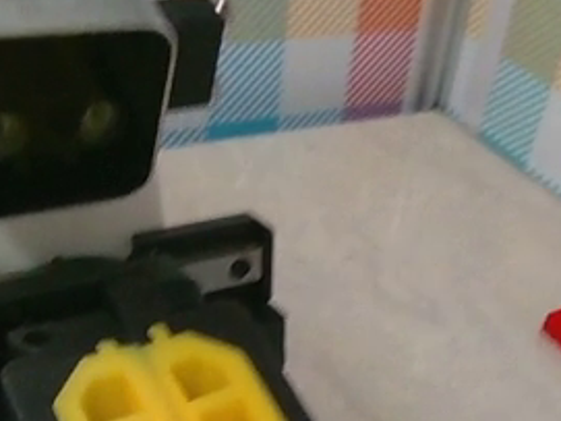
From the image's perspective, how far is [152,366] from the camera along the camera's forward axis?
0.513 ft

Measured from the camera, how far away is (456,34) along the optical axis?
97.0 centimetres

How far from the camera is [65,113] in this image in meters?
0.147

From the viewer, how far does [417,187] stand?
0.808m

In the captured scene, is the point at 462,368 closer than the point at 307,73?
Yes

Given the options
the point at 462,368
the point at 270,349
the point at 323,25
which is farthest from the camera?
the point at 323,25

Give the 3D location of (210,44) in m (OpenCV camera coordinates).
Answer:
(-0.013, -0.030, 0.158)

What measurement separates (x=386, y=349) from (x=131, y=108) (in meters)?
0.468

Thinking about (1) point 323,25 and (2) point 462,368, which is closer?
(2) point 462,368

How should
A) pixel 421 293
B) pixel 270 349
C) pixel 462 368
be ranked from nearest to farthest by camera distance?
pixel 270 349, pixel 462 368, pixel 421 293

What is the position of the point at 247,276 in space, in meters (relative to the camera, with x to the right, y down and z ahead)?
(-0.008, 0.017, 0.206)

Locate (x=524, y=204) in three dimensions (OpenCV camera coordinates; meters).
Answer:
(0.243, -0.006, 0.802)

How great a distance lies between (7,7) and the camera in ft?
0.437

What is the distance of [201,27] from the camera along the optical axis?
15.4 centimetres

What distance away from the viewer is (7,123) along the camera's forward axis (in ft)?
0.468

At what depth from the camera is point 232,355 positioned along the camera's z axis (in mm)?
161

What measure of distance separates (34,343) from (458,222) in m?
0.630

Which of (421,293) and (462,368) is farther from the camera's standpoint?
(421,293)

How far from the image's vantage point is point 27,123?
0.144 m

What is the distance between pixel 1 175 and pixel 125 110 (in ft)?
0.081

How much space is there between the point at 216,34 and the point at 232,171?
0.641 metres

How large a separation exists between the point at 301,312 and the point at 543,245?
0.850 feet

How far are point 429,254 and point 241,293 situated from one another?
51.9 cm
